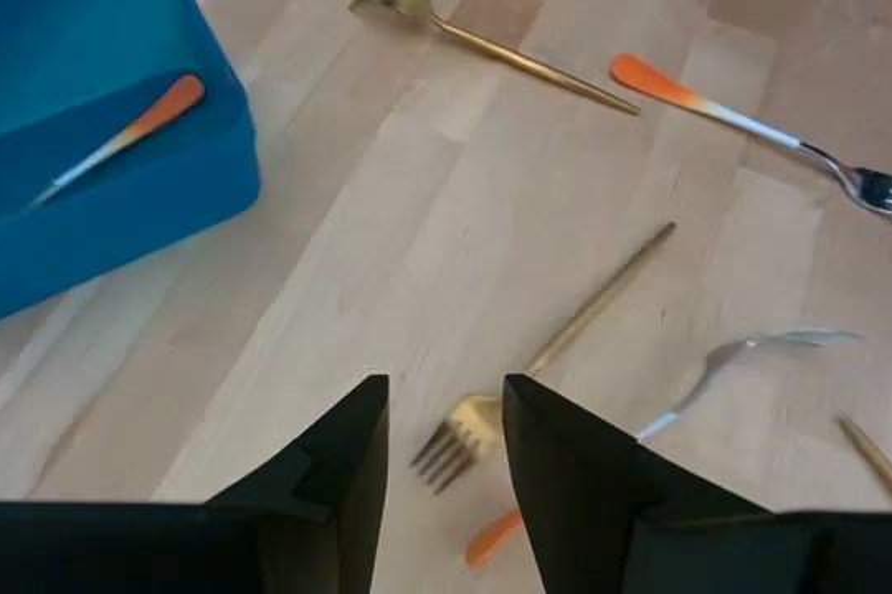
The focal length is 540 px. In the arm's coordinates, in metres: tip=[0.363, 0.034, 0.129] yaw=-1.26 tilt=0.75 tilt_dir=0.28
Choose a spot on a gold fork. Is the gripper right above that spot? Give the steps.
Gold fork: at (460, 438)
Where the gripper would land: (410, 465)
Error right in the image ≈ 0.021 m
Error up in the image ≈ 0.011 m
Image right, in the arm's axes = (cos(yaw), sin(yaw)) = (cos(-1.26), sin(-1.26)) = (0.306, -0.952)
Image up, in the arm's axes = (-sin(yaw), cos(yaw)) = (0.952, 0.306)
Move = error right · image right + error up · image up = 0.021 · (0.306, -0.952) + 0.011 · (0.952, 0.306) = (0.017, -0.017) m
New position = tip + move = (0.363, 0.034) + (0.017, -0.017) = (0.380, 0.017) m
Distance to move = √(0.017² + (-0.017)²) = 0.024 m
Lined up (within 0.02 m)? 0.024 ≥ 0.02, so no
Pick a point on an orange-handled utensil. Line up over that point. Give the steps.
Orange-handled utensil: at (118, 141)
Where the gripper would land: (410, 465)
Error right in the image ≈ -0.156 m
Error up in the image ≈ 0.166 m
Image right, in the arm's axes = (cos(yaw), sin(yaw)) = (cos(-1.26), sin(-1.26)) = (0.306, -0.952)
Image up, in the arm's axes = (-sin(yaw), cos(yaw)) = (0.952, 0.306)
Move = error right · image right + error up · image up = -0.156 · (0.306, -0.952) + 0.166 · (0.952, 0.306) = (0.110, 0.199) m
New position = tip + move = (0.363, 0.034) + (0.110, 0.199) = (0.473, 0.233) m
Distance to move = √(0.110² + 0.199²) = 0.227 m
Lined up already (within 0.02 m)? 0.227 ≥ 0.02, so no
